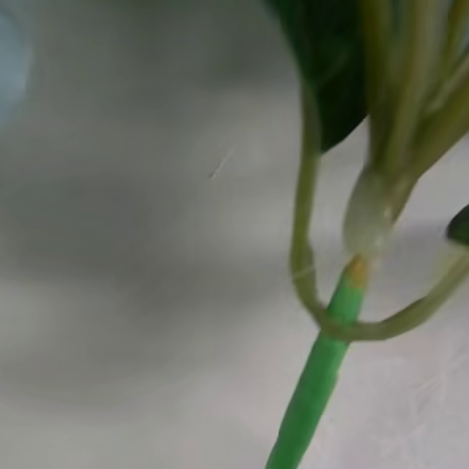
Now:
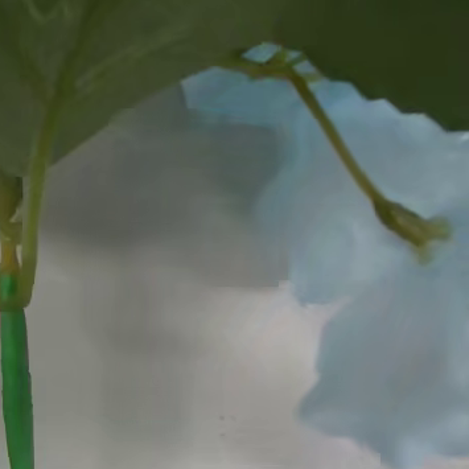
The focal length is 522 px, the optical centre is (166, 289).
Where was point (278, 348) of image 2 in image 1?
out of view
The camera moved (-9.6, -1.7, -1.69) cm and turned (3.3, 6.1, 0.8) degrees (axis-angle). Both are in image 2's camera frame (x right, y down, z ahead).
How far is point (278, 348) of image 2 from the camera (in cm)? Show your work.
Same point in image 1: out of view, so can't triangulate
Estimated depth ≈ 12.3 cm
